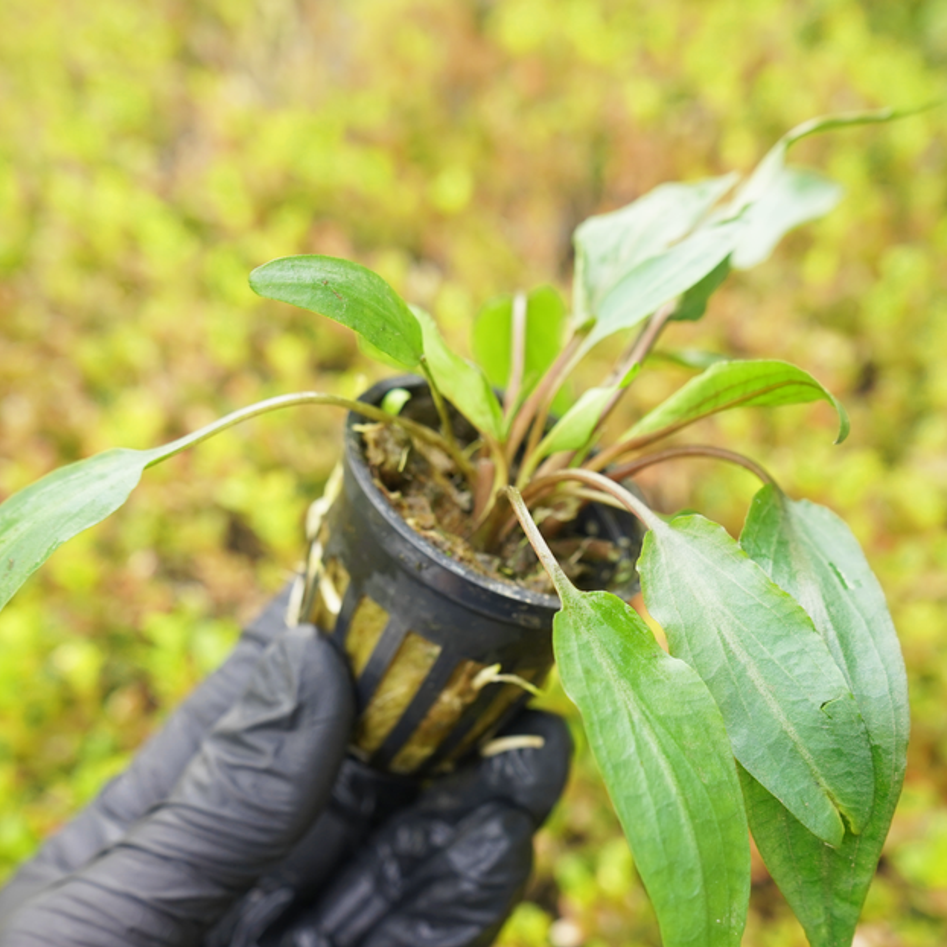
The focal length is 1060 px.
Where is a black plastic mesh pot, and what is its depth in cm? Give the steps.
Position in the image: (424, 617)
Edges: (344, 428), (478, 742)
Apparent size = sqrt((478 - 344)^2 + (742 - 428)^2) = 341 px
Physical size ≈ 5.6 cm
Distance = focal length * physical size / apparent size = 1060 * 5.6 / 341 = 17.4 cm
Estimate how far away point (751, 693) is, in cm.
13.8
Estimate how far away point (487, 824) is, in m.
0.207
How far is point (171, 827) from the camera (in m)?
0.197
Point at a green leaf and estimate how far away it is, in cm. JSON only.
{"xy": [877, 698], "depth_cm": 14.5}
